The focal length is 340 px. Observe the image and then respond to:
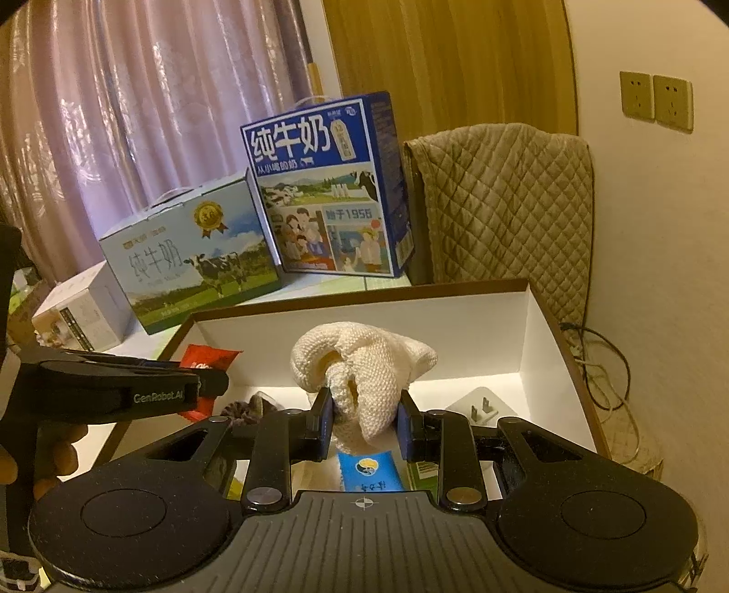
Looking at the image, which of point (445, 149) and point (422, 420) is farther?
point (445, 149)

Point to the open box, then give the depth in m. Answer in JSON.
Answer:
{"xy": [538, 319], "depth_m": 0.258}

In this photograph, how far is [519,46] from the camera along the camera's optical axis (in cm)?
46.3

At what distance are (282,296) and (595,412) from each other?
1.616ft

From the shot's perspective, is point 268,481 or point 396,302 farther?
point 396,302

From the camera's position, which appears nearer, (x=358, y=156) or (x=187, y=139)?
(x=358, y=156)

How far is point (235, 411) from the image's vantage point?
0.330 m

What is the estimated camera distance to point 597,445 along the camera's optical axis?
147 millimetres

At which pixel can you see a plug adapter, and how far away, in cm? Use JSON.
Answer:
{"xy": [483, 404], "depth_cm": 27.4}

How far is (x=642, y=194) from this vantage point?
1.511 feet

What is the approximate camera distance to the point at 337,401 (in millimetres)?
128

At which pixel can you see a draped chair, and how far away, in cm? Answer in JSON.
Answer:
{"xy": [501, 205], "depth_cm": 58.4}

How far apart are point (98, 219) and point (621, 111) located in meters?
1.959

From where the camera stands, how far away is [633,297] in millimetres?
562

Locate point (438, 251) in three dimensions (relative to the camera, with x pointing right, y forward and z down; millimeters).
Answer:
(138, 614, -117)

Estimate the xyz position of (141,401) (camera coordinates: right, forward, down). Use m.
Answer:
(-0.096, 0.121, 0.037)

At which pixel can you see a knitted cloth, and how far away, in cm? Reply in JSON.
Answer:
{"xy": [365, 365], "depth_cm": 12.5}

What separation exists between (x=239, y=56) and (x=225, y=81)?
12.1 cm

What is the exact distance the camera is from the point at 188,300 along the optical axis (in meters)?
0.536

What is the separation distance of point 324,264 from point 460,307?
329mm

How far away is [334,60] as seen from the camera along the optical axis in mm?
467
